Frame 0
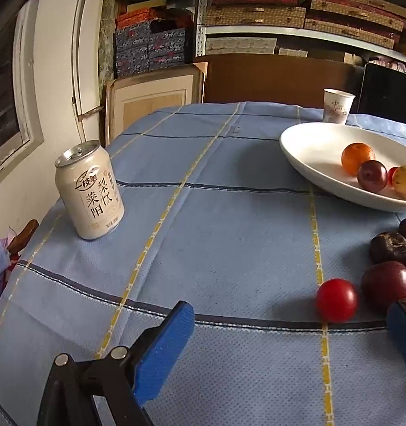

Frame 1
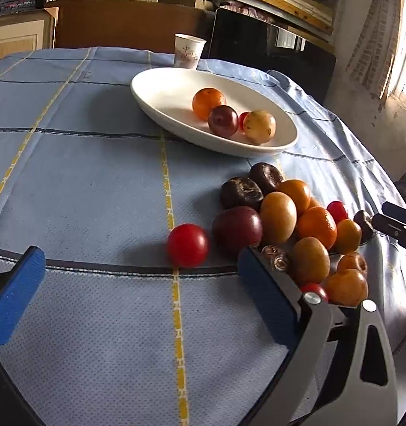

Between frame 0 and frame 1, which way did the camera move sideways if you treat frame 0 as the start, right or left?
Right.
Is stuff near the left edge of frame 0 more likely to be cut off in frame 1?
Yes.
